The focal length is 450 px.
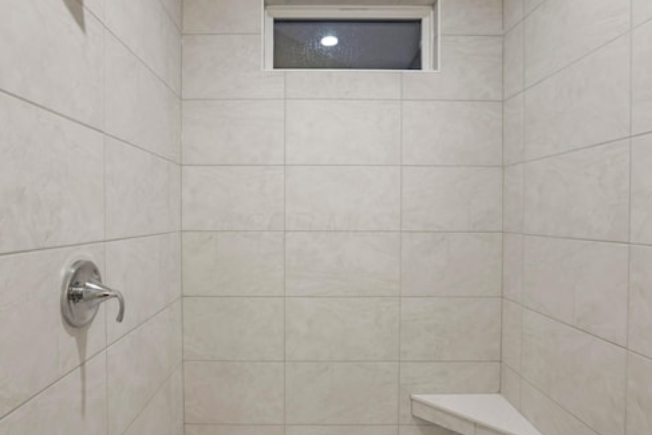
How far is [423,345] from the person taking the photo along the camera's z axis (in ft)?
6.61

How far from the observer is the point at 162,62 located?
1.68m

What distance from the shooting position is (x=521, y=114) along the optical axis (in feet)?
6.11

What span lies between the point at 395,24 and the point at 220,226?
124cm

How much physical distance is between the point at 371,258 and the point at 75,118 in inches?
52.0

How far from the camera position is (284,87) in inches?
77.6

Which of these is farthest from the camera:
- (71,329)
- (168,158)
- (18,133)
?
(168,158)

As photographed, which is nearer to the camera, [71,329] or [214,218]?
[71,329]

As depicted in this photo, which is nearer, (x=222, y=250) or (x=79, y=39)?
(x=79, y=39)

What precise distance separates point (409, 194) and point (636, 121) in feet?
2.99

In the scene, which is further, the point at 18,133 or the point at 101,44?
the point at 101,44

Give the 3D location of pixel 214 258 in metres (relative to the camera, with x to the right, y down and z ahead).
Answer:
(-0.50, 0.19, 1.97)

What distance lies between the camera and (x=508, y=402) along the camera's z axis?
196cm

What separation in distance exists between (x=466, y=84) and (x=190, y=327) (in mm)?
1628

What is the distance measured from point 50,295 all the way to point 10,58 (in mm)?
463

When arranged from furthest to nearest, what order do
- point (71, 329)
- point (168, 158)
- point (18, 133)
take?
point (168, 158), point (71, 329), point (18, 133)

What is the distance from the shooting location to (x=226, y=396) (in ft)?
6.50

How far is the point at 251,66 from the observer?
1966 mm

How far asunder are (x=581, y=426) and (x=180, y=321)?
1.54m

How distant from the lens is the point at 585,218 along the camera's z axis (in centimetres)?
145

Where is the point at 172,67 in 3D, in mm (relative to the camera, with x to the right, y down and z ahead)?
(-628, -609, 1807)

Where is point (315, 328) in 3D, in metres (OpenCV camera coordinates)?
(-0.05, 0.50, 1.99)

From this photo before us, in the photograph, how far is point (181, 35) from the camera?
194 centimetres
